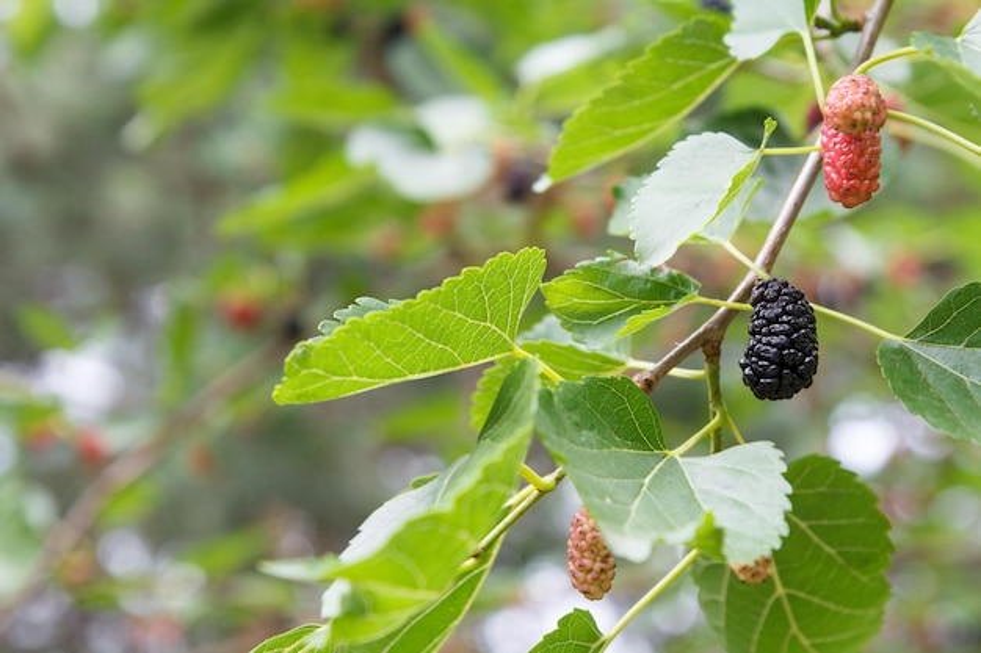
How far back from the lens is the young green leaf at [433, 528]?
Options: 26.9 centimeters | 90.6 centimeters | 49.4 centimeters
26.9 centimeters
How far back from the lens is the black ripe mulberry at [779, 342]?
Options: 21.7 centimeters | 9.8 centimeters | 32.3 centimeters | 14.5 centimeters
32.3 centimeters
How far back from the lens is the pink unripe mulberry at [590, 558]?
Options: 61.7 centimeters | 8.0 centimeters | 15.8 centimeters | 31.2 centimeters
31.2 centimeters
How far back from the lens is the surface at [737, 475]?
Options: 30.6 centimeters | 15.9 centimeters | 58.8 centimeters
30.6 centimeters
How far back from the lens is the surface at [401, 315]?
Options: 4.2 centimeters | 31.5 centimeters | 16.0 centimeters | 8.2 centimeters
31.5 centimeters
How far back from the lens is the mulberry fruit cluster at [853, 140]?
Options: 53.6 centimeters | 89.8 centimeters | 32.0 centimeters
32.0 centimeters
